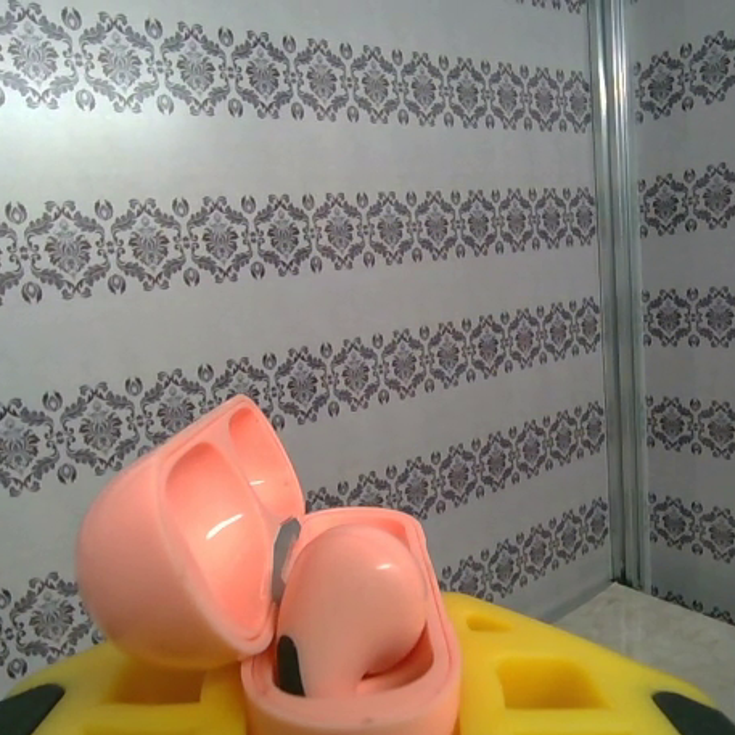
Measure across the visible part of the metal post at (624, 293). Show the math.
Actual size ~ 4.6 cm
Edge pixels: (602, 294), (640, 293)
Size in the image = sqrt((640 - 602)**2 + (294 - 293)**2) = 38 px
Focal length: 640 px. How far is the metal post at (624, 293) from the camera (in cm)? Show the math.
Distance = focal length * actual size / size in the image = 640 * 4.6 / 38 = 77.5 cm
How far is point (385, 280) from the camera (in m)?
0.623
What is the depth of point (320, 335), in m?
0.587
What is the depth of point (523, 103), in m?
0.707
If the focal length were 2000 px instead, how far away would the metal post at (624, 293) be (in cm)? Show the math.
Distance = focal length * actual size / size in the image = 2000 * 4.6 / 38 = 242.1 cm
